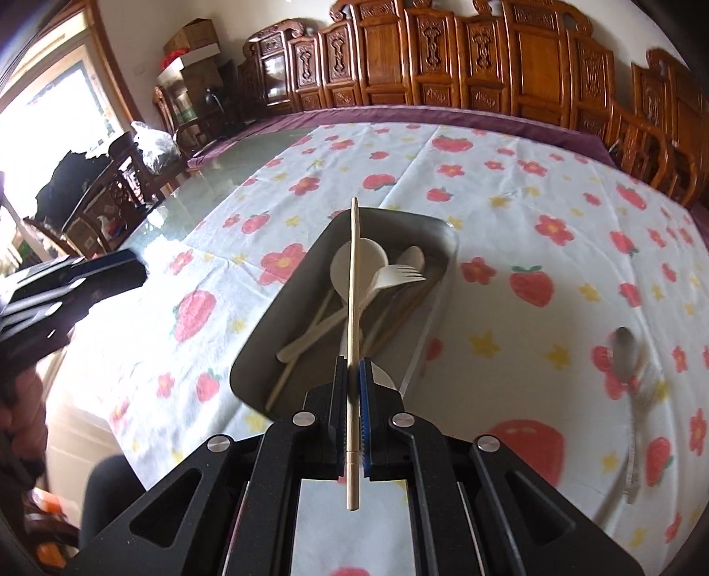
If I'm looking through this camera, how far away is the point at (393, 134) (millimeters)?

505 millimeters

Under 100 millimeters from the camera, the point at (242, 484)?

yes

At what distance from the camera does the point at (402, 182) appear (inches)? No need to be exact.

15 inches

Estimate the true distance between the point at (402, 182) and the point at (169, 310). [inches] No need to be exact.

15 inches

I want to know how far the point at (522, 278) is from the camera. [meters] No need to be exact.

0.24 meters

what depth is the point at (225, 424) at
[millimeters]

213 millimeters

